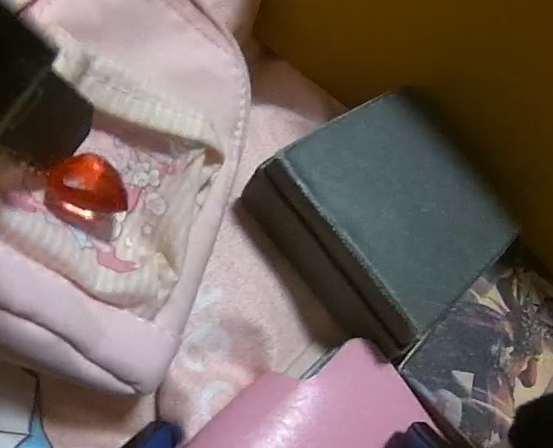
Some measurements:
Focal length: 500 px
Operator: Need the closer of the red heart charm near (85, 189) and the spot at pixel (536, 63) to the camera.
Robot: the red heart charm near (85, 189)
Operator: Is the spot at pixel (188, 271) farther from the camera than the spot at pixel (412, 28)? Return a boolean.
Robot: false
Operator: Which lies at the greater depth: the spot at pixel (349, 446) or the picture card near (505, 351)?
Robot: the picture card near (505, 351)
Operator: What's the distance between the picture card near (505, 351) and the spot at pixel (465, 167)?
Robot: 6.8 centimeters
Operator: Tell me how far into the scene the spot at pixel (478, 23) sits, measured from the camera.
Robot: 15.9 centimeters
